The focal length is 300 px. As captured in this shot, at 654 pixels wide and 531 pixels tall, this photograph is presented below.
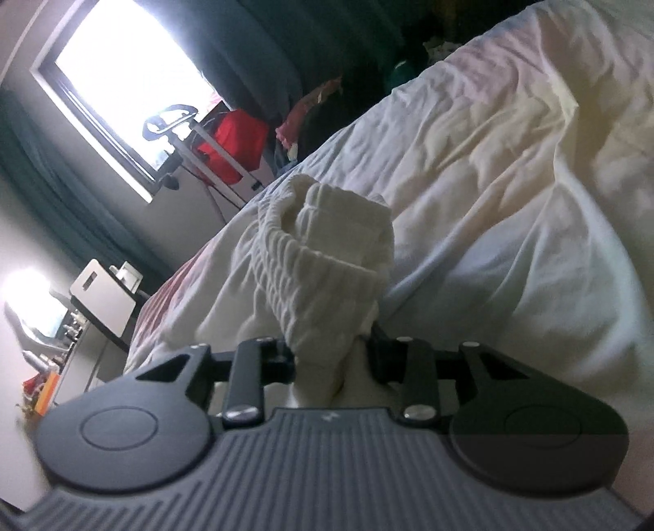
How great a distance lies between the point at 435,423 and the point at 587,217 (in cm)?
18.2

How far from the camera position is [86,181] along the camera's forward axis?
55.81 inches

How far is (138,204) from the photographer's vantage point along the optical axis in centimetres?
160.1

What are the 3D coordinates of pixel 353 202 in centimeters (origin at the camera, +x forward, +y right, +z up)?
(12.6, 0.8, 2.4)

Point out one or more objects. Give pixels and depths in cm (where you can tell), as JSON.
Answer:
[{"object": "duvet", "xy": [511, 184], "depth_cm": 22.4}, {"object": "chair", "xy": [102, 294], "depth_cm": 118.8}, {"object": "window", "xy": [123, 90]}]

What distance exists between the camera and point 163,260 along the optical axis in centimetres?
180.0

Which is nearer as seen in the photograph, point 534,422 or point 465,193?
point 534,422

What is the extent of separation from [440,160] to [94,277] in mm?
1595

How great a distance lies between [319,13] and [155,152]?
1.254 meters

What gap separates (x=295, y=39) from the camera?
1.189 meters

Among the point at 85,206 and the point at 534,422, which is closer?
the point at 534,422

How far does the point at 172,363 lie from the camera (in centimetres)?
7.7

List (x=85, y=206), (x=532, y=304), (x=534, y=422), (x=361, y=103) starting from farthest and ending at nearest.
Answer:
(x=85, y=206), (x=361, y=103), (x=532, y=304), (x=534, y=422)

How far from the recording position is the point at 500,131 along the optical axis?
27.5 cm

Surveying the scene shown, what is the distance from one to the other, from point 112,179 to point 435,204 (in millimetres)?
1964

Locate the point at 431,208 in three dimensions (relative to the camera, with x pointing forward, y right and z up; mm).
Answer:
(275, 93, 48)

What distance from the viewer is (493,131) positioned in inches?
11.17

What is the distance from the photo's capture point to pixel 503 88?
12.50 inches
